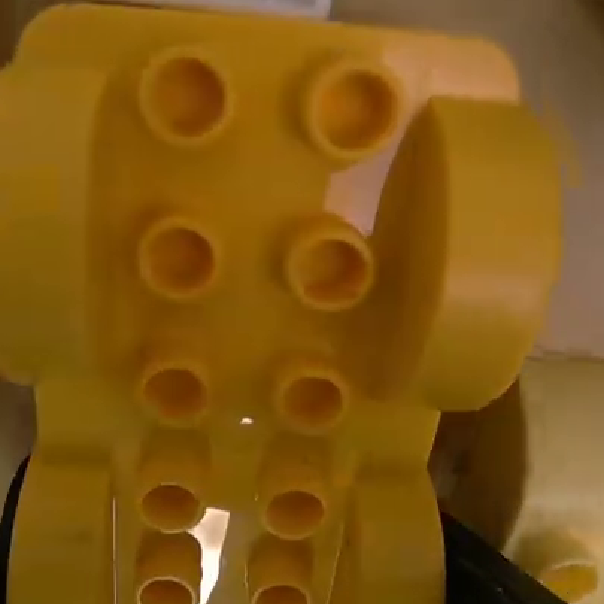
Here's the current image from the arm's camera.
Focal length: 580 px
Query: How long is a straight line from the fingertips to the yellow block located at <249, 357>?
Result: 0.041 m
